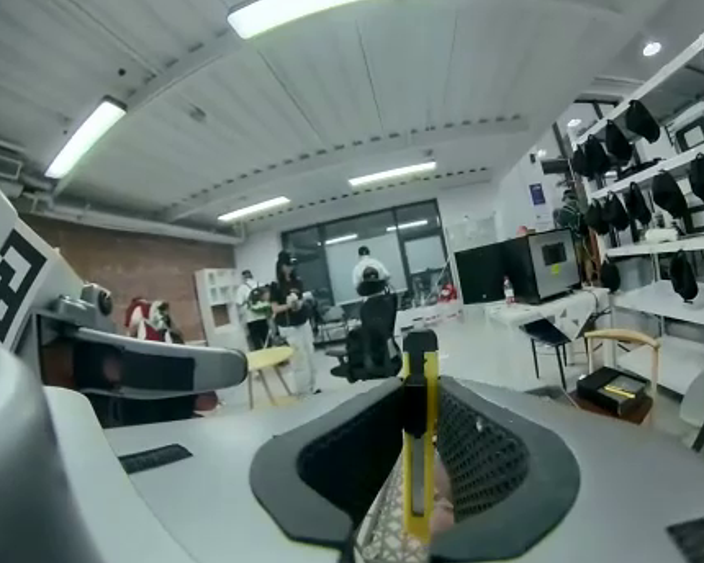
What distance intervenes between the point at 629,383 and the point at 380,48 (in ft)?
8.514

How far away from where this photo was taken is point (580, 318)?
3.656 ft

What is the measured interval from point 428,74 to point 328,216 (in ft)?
11.222

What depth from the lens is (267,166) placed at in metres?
3.173

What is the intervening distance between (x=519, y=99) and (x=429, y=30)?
1.546 meters

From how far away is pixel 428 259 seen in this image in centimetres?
461.8

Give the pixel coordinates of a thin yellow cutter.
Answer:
[416, 424]

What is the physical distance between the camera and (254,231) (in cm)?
527.7

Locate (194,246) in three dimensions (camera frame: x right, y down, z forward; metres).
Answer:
(-3.037, -0.608, 4.548)

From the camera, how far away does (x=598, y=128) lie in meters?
0.853

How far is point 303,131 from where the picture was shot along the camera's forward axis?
2.524 m

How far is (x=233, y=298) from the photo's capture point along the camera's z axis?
4.983m

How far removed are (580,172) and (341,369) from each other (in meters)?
2.364

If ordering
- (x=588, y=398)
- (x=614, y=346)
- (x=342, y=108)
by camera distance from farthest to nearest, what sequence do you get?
(x=342, y=108) → (x=614, y=346) → (x=588, y=398)

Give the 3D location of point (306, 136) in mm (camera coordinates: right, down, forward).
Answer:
(-582, -1634, 2622)

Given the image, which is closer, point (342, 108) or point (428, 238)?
point (342, 108)

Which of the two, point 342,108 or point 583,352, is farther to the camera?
point 342,108

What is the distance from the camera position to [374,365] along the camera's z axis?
1918 mm
